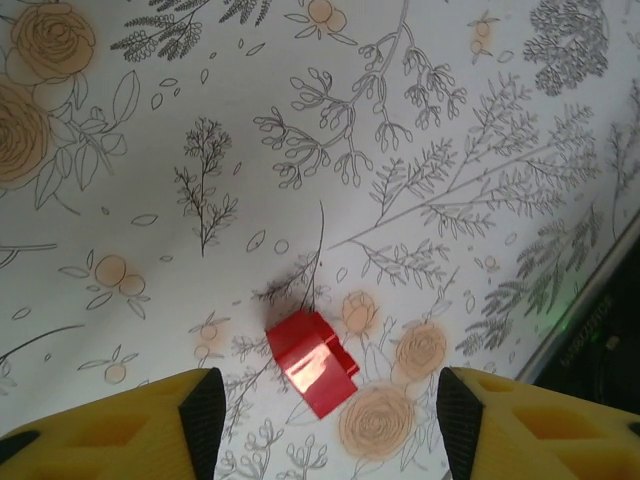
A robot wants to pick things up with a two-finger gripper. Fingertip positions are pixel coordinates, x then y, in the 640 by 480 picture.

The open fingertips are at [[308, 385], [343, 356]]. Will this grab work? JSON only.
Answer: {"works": false, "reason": "too_narrow"}

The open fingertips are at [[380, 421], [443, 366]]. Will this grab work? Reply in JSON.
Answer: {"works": false, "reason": "misses"}

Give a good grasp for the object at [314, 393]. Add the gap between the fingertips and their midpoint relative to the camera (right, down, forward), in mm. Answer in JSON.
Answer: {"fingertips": [[265, 382], [353, 316]], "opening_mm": 47, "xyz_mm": [-6, 47, 169]}

